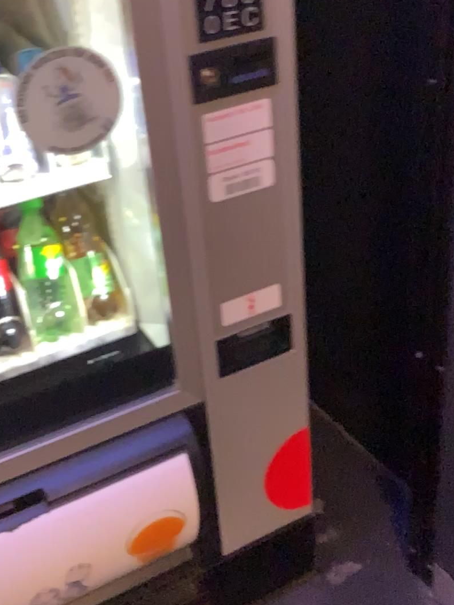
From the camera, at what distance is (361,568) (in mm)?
1716

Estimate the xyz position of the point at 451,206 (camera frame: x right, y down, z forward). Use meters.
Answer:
(0.31, -0.13, 1.23)

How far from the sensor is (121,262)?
145cm

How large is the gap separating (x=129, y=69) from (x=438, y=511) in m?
0.93

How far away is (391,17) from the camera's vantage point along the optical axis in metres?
1.43

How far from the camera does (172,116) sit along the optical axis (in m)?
1.13

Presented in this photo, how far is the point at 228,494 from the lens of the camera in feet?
4.85

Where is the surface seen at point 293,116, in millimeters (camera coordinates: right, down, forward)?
(90, -254, 1251)

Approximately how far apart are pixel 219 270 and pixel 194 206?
11cm

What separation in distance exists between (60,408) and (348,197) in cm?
74

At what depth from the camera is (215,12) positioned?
112 cm

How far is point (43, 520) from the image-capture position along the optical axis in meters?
1.25

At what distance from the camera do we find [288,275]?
135 cm

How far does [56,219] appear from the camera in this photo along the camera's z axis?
150 centimetres

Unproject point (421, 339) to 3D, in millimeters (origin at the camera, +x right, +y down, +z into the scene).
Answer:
(355, 68, 1662)
